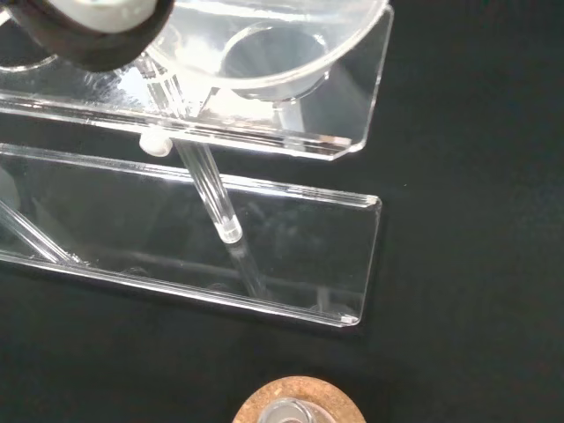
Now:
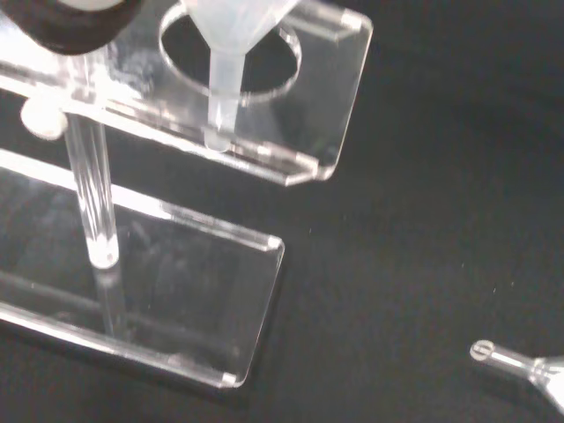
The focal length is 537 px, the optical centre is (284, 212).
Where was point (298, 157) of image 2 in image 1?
[336, 140]
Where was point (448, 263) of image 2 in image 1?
[546, 191]
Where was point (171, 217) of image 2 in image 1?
[279, 193]
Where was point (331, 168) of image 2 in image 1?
[361, 143]
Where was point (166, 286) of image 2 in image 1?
[284, 251]
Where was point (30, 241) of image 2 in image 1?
[175, 230]
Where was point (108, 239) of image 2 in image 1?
[230, 220]
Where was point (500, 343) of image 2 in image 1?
out of view
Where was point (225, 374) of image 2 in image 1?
[343, 316]
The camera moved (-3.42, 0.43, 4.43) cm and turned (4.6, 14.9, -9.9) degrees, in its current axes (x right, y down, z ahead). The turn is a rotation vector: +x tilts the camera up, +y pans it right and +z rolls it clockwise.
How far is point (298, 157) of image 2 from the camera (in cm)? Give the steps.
Same point in image 1: (336, 140)
Lens distortion: small
With the camera's turn undone = (336, 140) rotated by (-4.6, -14.9, 9.9) degrees = (204, 181)
Disparity in x = 204 - 298 = -94 px
Pixels from centre = 204 - 284 = -80 px
Depth = (focal length × move right - pixels from centre × move ahead) / disparity = (537 × (-3.42) - (-80) × 4.43) / (-94) = (-1836.54 - (-354.4)) / (-94) = -1482.14 / (-94) = 15.8 cm
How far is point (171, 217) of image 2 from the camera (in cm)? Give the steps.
Same point in image 1: (279, 193)
Lens distortion: small
With the camera's turn undone = (279, 193) rotated by (-4.6, -14.9, 9.9) degrees = (136, 223)
Disparity in x = 136 - 171 = -35 px
Pixels from centre = 136 - 284 = -148 px
Depth = (focal length × move right - pixels from centre × move ahead) / disparity = (537 × (-3.42) - (-148) × 4.43) / (-35) = (-1836.54 - (-655.64)) / (-35) = -1180.9 / (-35) = 33.7 cm
